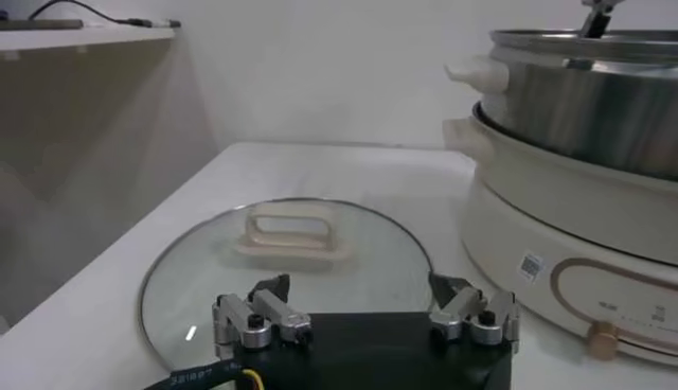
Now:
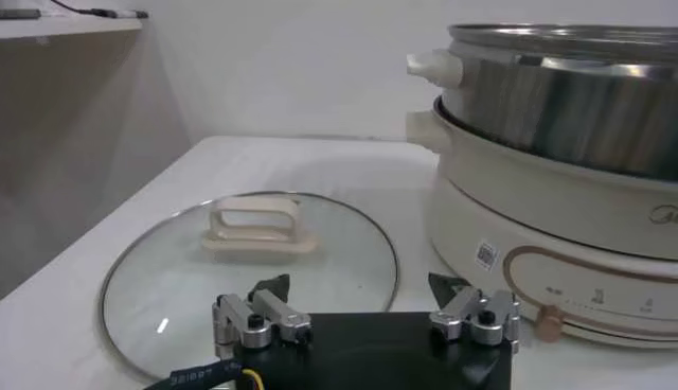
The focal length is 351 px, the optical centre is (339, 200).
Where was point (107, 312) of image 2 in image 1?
[145, 312]
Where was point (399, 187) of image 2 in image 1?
[430, 194]
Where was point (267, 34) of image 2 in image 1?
[298, 43]
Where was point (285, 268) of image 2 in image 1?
[318, 275]
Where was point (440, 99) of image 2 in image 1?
[479, 105]
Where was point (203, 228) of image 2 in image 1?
[239, 233]
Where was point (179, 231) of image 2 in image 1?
[213, 236]
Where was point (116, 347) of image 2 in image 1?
[155, 349]
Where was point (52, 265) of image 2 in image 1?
[93, 266]
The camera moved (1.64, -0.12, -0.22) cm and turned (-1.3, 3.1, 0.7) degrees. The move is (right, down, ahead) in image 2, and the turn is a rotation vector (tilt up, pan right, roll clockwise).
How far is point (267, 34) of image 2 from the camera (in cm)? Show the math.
Match in image 1: (298, 43)
Lens distortion: small
With the camera's turn undone = (298, 43) rotated by (1.3, -3.1, -0.7) degrees = (276, 33)
Parallax in x = 276 − 267 = 9 px, too small to triangulate
Estimated depth ≈ 61.1 cm
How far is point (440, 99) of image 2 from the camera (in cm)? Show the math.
Match in image 1: (479, 105)
Lens distortion: small
With the camera's turn undone = (479, 105) rotated by (1.3, -3.1, -0.7) degrees = (457, 97)
Parallax in x = 457 − 440 = 17 px
Pixels from centre = 457 − 339 = 118 px
Depth = (focal length × move right − pixels from centre × move ahead) / parallax = (351 × 1.64 − 118 × (-0.22)) / 17 = (575.64 − (-25.96)) / 17 = 601.6 / 17 = 35.4 cm
